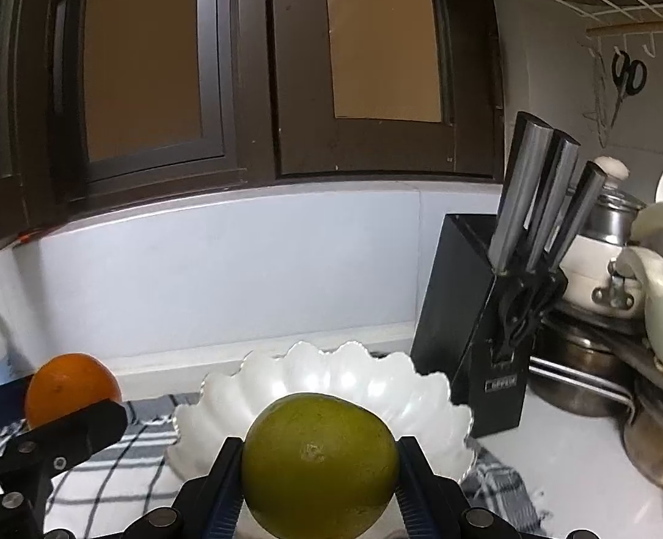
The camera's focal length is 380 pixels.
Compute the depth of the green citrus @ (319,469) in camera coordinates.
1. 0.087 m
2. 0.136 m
1
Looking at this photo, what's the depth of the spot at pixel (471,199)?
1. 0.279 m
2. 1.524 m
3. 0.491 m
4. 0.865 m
3
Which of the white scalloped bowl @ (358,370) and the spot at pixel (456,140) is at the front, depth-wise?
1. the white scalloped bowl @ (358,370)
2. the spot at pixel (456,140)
1
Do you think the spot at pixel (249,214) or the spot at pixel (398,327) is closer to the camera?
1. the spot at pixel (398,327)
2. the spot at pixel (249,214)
2
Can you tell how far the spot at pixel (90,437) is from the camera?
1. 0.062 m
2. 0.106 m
2
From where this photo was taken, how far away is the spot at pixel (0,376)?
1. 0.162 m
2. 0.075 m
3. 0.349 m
3
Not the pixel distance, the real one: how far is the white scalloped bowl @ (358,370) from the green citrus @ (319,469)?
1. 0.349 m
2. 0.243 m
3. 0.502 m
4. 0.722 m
1
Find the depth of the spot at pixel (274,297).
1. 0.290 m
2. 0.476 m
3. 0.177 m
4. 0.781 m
2
